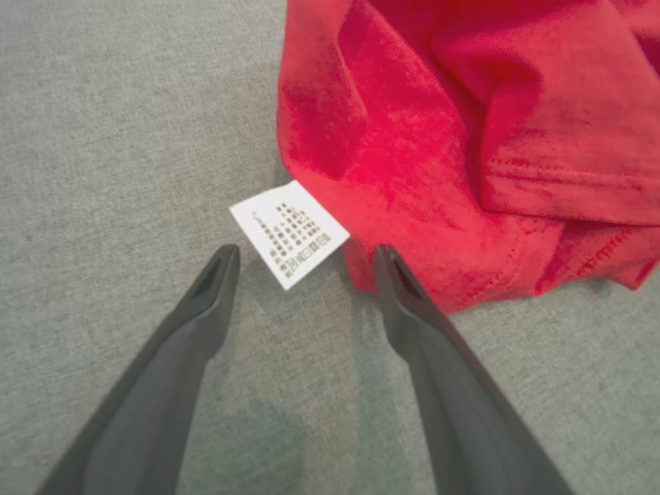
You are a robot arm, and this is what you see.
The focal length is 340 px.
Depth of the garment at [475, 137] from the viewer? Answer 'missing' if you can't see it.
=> ~13 cm
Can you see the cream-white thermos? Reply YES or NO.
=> NO
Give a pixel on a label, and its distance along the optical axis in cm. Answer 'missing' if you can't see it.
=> [289, 233], 10 cm
